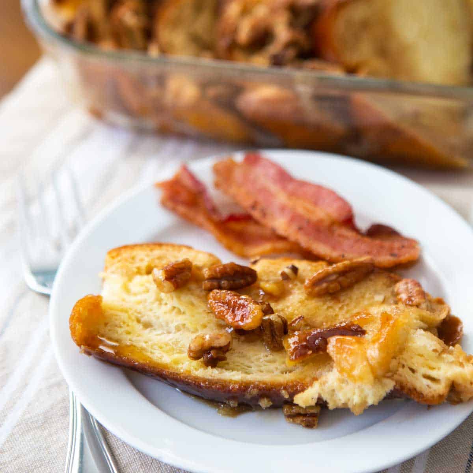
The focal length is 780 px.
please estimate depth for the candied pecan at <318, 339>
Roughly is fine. 0.33 meters
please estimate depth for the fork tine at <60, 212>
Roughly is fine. 0.46 meters
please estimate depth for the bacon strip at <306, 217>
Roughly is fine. 0.41 meters
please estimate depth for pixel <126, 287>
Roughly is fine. 0.37 meters
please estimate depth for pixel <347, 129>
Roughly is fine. 0.47 meters
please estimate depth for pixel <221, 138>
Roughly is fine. 0.51 meters
